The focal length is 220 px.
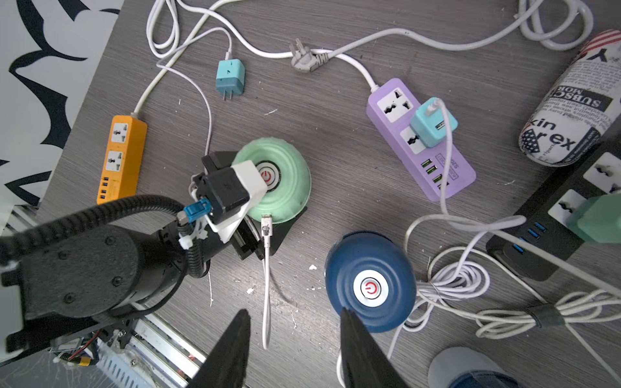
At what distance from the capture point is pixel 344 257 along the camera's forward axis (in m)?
0.21

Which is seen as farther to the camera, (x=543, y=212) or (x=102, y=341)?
(x=102, y=341)

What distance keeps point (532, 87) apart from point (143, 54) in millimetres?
654

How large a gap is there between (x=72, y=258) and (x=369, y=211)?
0.982 feet

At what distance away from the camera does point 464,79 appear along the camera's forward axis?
0.29 metres

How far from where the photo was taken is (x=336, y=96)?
337 millimetres

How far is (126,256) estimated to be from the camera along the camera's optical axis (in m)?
0.15

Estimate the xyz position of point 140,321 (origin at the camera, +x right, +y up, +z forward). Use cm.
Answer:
(-27.7, -20.6, 38.0)

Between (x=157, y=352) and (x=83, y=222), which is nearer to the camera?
(x=83, y=222)

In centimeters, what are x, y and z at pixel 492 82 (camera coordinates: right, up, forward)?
(25.6, 14.0, 28.7)

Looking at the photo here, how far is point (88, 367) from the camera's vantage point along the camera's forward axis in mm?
394

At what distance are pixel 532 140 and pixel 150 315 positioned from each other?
59.4 centimetres

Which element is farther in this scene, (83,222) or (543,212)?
(543,212)

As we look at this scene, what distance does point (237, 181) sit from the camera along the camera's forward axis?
17.5cm

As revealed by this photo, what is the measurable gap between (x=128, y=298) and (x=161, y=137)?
1.111 ft

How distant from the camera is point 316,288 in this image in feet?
1.03

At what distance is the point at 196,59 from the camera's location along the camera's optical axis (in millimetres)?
410

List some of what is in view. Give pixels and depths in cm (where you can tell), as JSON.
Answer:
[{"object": "purple power strip", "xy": [403, 141], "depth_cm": 27.7}, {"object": "connector", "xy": [265, 223], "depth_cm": 21.7}, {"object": "mint-green domed grinder", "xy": [288, 175], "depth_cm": 21.5}, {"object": "newsprint fabric pouch", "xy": [568, 111]}]
